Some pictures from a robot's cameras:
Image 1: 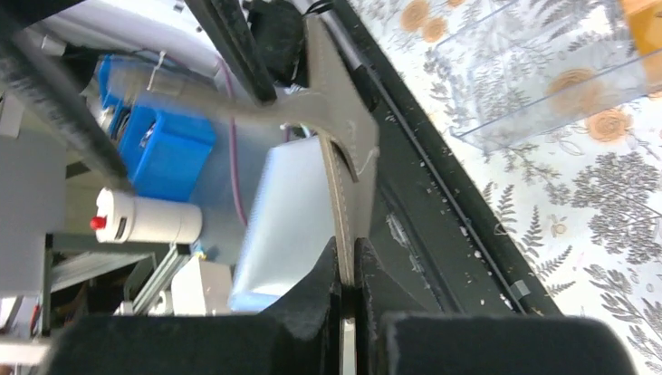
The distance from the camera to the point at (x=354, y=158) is five inches.
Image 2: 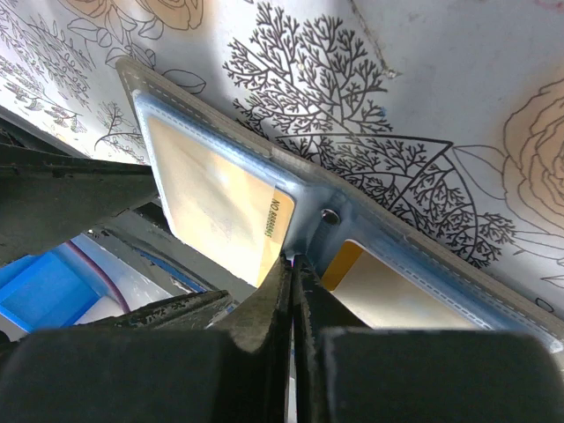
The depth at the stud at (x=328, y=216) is four inches.
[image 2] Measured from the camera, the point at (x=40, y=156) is five inches away.
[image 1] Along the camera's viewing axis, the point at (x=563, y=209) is twelve inches out.
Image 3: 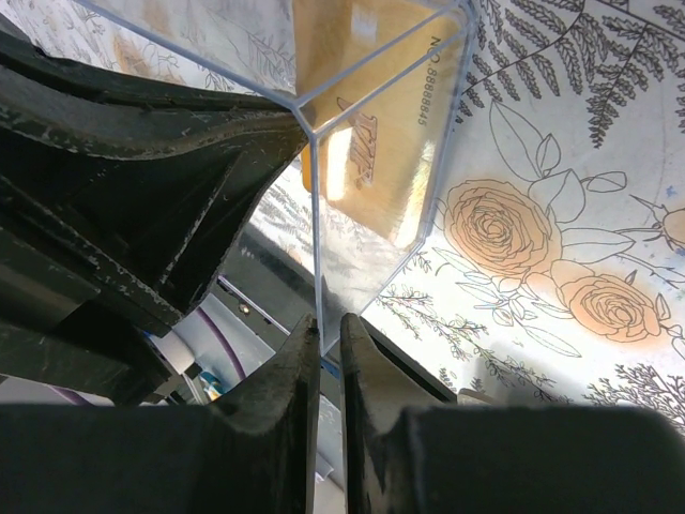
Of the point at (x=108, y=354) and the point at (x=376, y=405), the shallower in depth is the point at (x=376, y=405).
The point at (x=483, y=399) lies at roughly eight inches from the camera.
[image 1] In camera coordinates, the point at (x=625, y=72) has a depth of twelve inches.
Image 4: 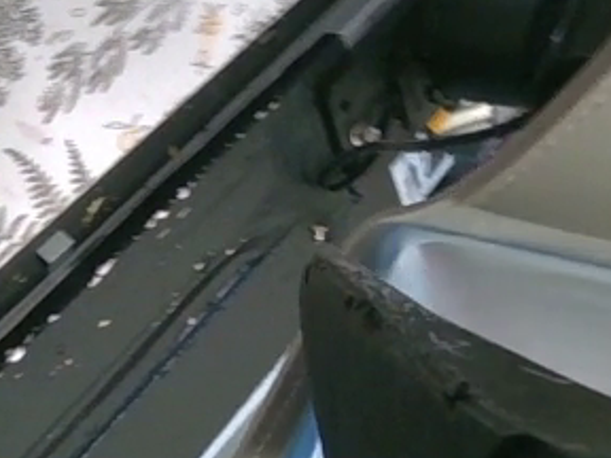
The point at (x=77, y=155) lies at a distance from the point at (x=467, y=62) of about nine inches.
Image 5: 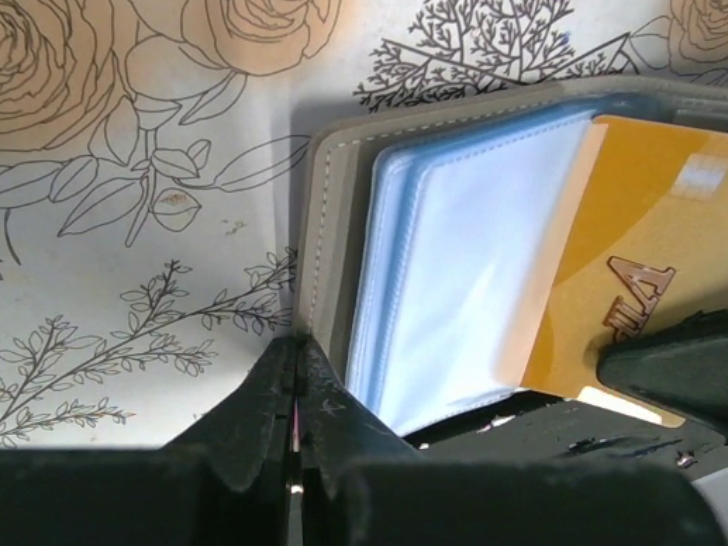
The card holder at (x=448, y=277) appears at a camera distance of six inches.
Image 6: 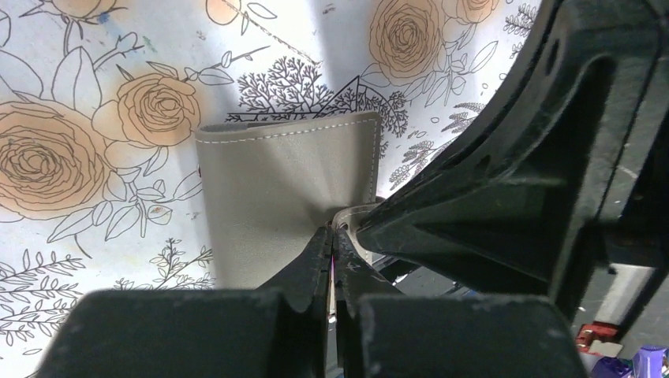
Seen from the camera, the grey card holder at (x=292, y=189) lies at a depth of five inches.
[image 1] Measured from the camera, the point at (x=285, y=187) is eight inches away.
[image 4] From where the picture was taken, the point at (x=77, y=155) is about thirteen inches away.
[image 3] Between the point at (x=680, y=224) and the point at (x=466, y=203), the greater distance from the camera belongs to the point at (x=466, y=203).
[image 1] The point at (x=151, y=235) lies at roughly twenty-eight inches from the camera.
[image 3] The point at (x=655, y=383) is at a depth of six inches.
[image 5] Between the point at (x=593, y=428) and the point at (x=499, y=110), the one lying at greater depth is the point at (x=593, y=428).
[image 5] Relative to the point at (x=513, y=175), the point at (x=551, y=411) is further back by four inches.
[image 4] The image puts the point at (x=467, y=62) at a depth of nineteen inches.
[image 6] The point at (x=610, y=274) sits three inches from the camera.
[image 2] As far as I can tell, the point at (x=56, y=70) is seven inches from the camera.
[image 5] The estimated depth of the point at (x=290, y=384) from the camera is four inches.
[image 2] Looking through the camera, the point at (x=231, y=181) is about five inches away.
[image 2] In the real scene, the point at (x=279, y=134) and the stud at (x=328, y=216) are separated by one inch, point to point.
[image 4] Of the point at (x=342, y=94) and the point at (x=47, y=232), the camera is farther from the point at (x=342, y=94).
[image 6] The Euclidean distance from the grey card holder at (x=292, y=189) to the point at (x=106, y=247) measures three inches.
